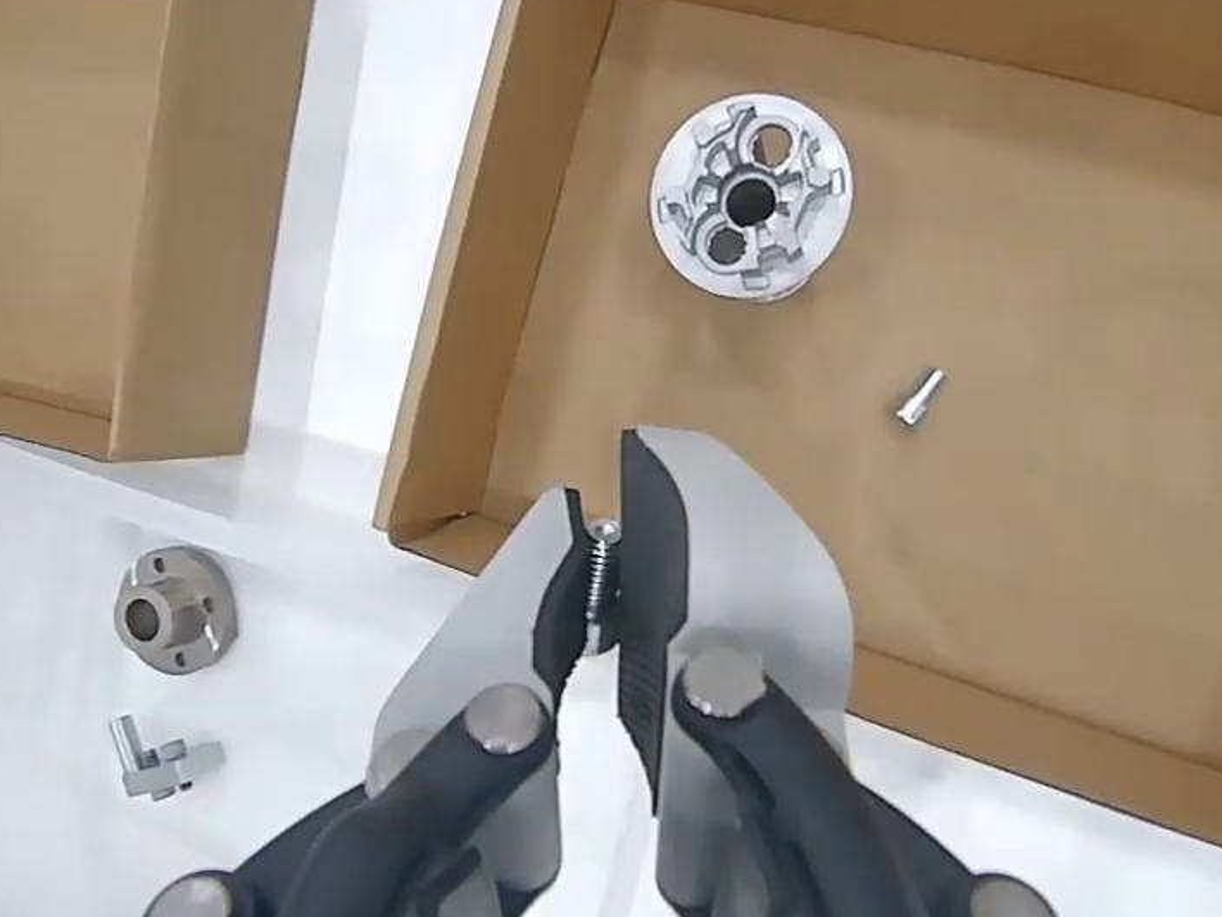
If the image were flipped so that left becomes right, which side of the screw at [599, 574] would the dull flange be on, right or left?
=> right
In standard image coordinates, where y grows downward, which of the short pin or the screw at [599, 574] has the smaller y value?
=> the short pin
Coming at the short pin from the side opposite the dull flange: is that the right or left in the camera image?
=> right
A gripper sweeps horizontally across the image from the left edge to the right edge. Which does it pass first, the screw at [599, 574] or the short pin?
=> the screw
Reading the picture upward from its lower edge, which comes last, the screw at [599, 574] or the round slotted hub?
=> the round slotted hub
